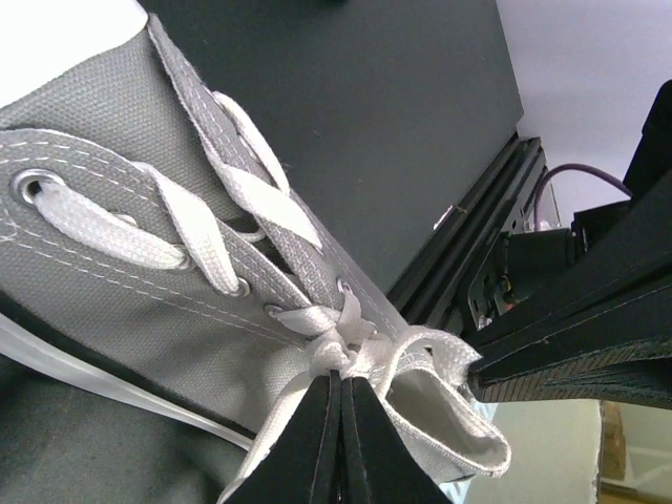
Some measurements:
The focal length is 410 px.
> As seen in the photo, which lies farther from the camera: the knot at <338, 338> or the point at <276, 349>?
Comparing how far the knot at <338, 338> and the point at <276, 349> are from the camera, the farther is the point at <276, 349>.
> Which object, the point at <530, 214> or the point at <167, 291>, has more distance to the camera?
Of the pair the point at <530, 214> and the point at <167, 291>, the one farther out is the point at <530, 214>.
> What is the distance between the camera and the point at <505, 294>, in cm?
The point at <505, 294> is at a depth of 37.2 centimetres.
